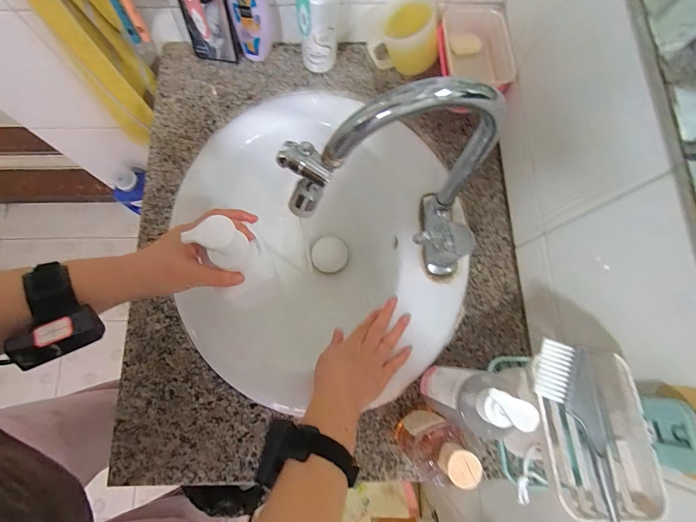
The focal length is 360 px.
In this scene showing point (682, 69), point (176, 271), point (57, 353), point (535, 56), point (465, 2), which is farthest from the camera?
point (682, 69)

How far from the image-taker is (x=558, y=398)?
0.334m

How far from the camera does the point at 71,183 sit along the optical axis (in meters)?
1.268

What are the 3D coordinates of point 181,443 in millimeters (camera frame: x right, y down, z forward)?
(-225, 243, 475)

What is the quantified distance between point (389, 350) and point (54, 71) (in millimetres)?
830

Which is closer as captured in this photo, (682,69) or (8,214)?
(682,69)

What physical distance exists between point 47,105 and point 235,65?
0.505 metres

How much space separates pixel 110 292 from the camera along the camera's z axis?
1.151 ft

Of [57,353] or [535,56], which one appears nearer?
[57,353]

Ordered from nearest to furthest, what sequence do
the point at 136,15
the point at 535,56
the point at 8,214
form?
the point at 136,15 < the point at 535,56 < the point at 8,214

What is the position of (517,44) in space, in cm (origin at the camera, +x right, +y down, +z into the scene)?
(23.9, -31.0, 51.8)

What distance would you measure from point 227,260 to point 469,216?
1.254 feet

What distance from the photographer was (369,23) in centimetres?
59.7

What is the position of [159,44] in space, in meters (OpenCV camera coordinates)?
(-0.337, -0.386, 0.598)

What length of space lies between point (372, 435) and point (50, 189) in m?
1.495

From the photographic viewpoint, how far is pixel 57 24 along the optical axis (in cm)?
51.1

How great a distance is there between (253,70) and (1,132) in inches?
55.08

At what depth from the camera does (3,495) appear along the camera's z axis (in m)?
0.237

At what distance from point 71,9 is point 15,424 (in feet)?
1.931

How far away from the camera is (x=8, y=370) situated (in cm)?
108.7

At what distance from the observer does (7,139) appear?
4.250 feet

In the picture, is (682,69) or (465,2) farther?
(682,69)

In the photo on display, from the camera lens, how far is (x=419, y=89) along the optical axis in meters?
0.273
